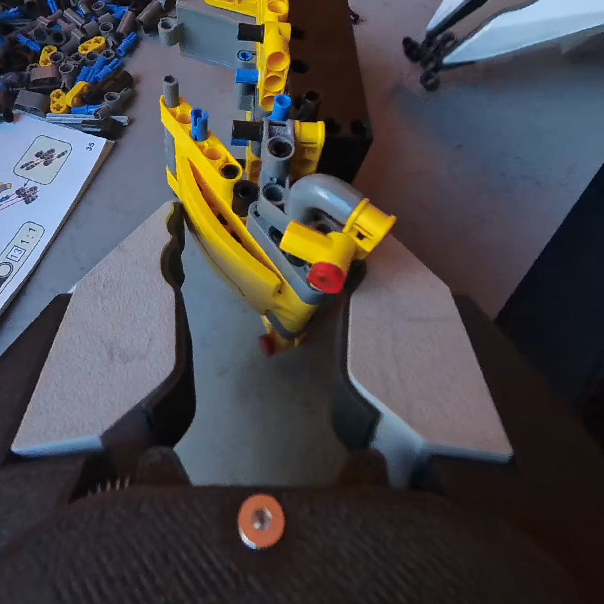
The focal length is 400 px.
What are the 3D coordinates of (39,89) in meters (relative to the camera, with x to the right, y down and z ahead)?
(-0.133, -0.108, 0.175)

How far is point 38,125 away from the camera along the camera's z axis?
0.172 m

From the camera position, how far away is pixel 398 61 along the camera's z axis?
20.2cm

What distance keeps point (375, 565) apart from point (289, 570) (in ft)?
0.033

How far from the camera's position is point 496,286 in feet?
0.574

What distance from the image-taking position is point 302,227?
0.084 m

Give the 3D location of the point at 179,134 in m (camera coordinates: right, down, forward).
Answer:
(-0.037, -0.051, 0.109)

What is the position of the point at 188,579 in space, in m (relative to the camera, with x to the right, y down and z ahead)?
(-0.013, 0.031, 0.049)

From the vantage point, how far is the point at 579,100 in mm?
203

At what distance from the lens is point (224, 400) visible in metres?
0.154

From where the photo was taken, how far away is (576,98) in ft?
0.669

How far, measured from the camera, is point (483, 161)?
19.0 cm

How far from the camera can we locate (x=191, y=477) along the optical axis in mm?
149
